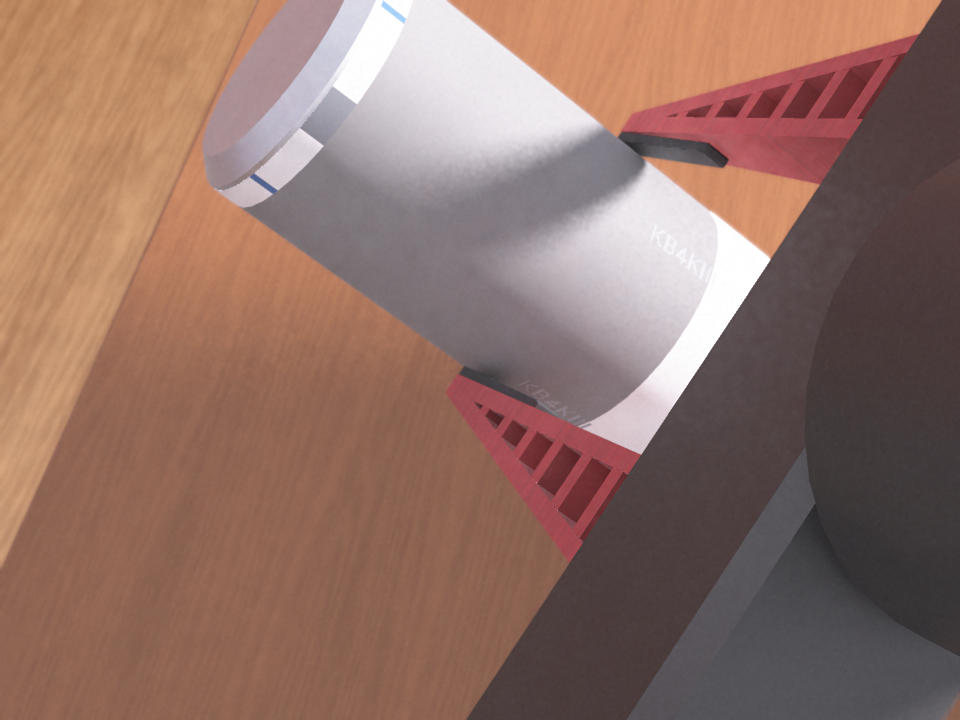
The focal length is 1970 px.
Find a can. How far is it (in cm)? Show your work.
Position in the image: (478, 207)
Edge pixels: (398, 318), (559, 91)
Apparent size = √((559 - 398)² + (318 - 91)²) = 278 px
Physical size ≈ 5.2 cm
Depth = focal length · physical size / apparent size = 1970 · 5.2 / 278 = 36.8 cm
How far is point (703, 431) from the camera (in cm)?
26.0
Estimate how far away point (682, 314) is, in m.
0.366
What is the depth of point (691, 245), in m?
0.370
